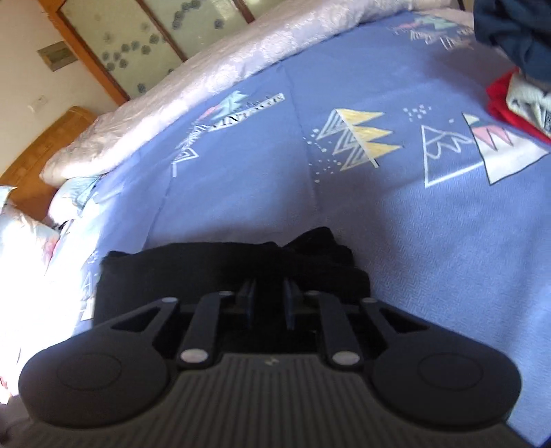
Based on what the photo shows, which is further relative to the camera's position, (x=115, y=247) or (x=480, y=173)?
(x=115, y=247)

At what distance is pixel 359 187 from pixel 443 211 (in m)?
0.084

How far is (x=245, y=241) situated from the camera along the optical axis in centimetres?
26.5

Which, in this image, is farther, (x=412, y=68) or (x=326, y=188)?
(x=412, y=68)

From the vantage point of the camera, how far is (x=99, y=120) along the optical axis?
1425mm

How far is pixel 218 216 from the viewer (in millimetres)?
314

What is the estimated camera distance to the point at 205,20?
4.852ft

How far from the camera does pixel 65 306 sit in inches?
16.34

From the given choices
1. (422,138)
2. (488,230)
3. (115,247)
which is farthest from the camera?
(115,247)

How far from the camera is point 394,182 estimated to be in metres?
0.219

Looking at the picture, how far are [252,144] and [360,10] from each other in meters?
0.536

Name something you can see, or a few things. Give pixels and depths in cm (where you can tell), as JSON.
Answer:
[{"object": "pale quilt", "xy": [214, 79], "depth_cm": 65.0}, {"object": "wooden headboard", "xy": [38, 152]}, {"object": "pants", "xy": [214, 272]}]

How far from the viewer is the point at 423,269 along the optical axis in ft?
0.524

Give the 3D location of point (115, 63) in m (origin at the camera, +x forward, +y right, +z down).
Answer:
(1.638, -1.438, -1.432)

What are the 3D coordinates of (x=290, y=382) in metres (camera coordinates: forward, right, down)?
(0.049, 0.003, 0.035)

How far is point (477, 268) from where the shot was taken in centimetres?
13.7

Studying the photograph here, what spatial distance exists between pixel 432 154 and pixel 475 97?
0.450 feet

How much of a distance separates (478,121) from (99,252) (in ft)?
2.230
